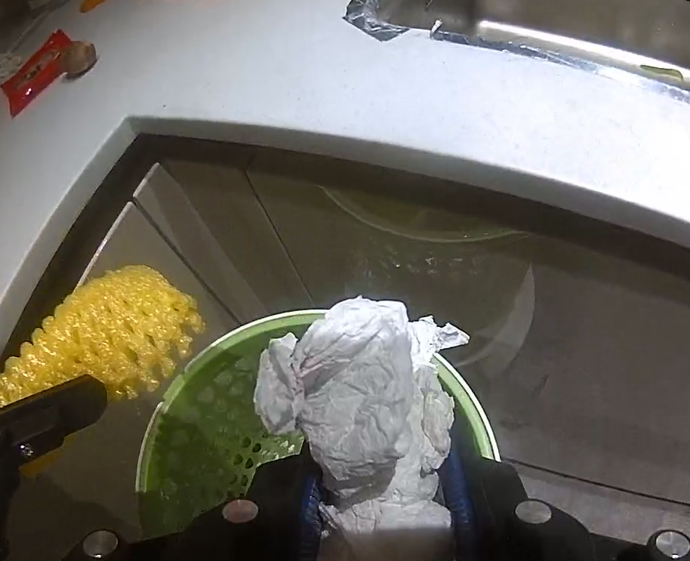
the point at x=45, y=172 or the point at x=662, y=143 nearer to camera point at x=662, y=143
the point at x=451, y=123 or the point at x=602, y=33 nearer to camera point at x=451, y=123
the point at x=358, y=137 or the point at x=94, y=180 nearer to camera point at x=358, y=137
Please tell me the depth of the point at x=390, y=500 as seen from the camera. Give it in cm. Leave out the unit. 8.7
